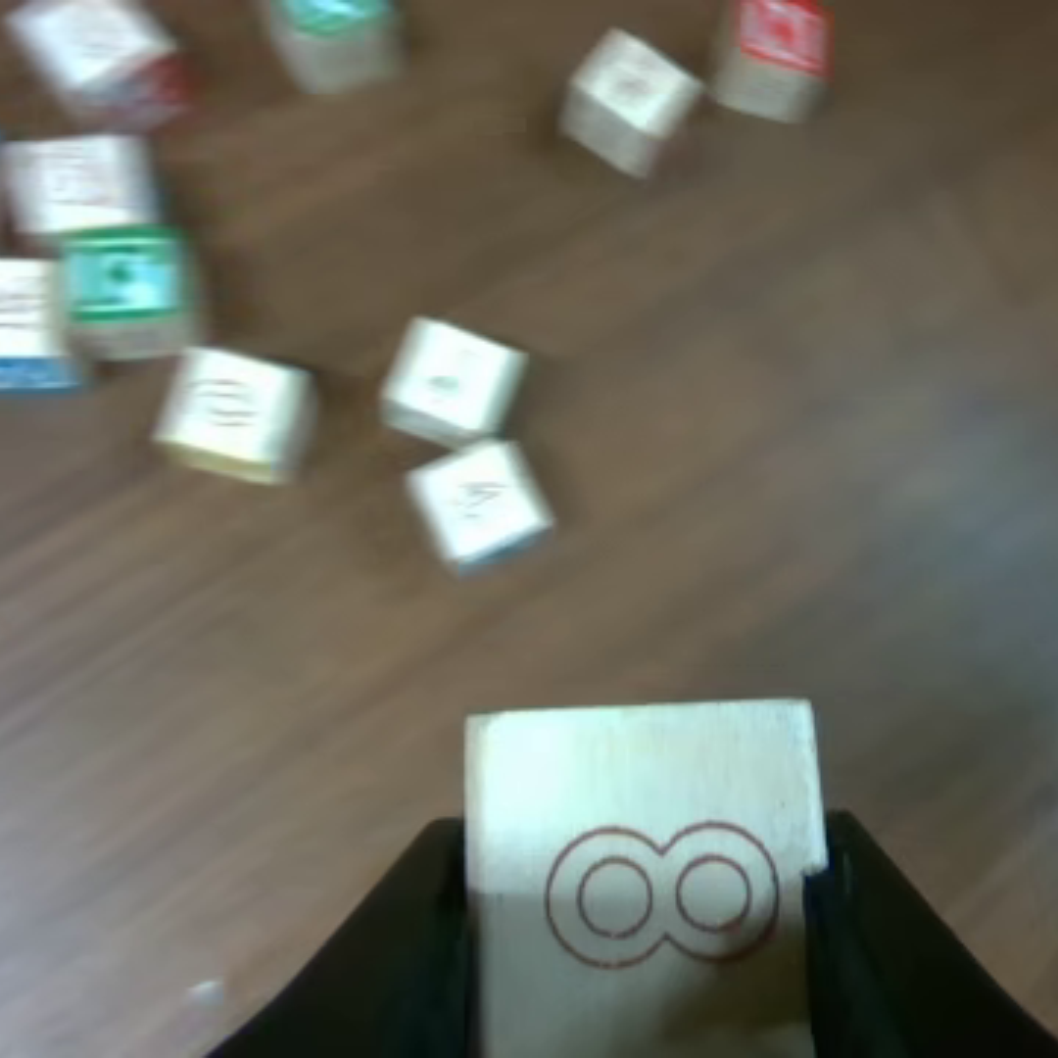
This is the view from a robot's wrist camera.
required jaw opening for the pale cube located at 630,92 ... 39 mm
